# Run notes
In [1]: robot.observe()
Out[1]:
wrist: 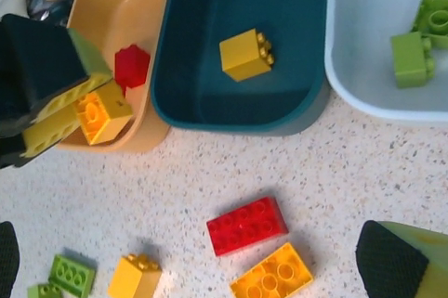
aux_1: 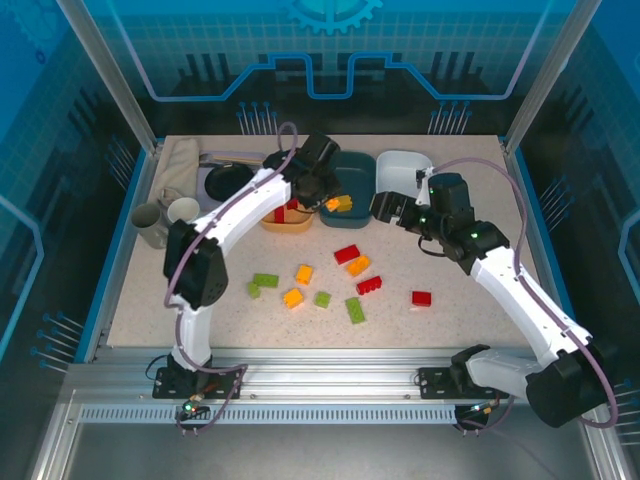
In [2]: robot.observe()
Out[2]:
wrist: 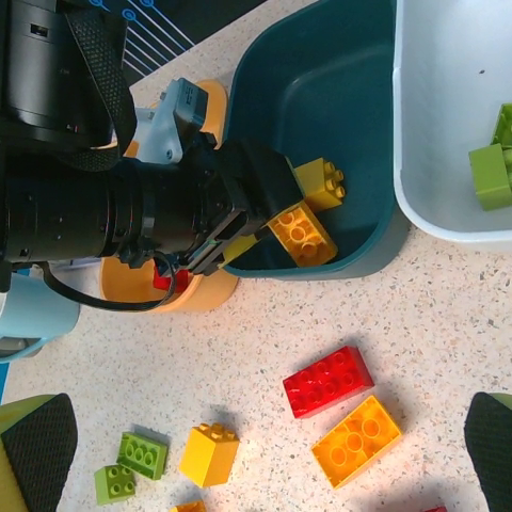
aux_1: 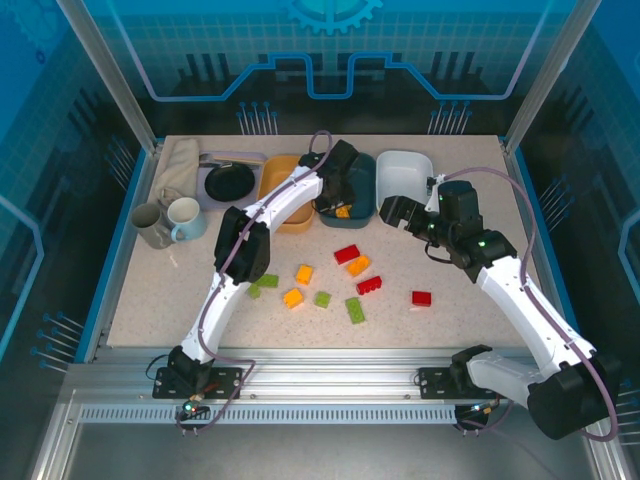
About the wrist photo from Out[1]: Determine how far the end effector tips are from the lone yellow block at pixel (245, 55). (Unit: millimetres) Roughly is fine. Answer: 269 millimetres from the fingertips.
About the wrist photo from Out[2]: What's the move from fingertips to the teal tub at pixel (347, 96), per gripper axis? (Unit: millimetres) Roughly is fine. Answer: You'd move 75 millimetres right, 37 millimetres up and 352 millimetres forward.
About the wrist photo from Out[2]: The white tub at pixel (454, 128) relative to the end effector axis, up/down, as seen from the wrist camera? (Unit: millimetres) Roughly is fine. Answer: Around 22 millimetres up, I think.
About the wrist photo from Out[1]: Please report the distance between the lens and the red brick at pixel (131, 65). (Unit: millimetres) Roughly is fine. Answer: Its depth is about 428 millimetres.
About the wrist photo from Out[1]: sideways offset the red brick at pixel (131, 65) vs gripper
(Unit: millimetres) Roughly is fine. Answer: 62 millimetres left or so.
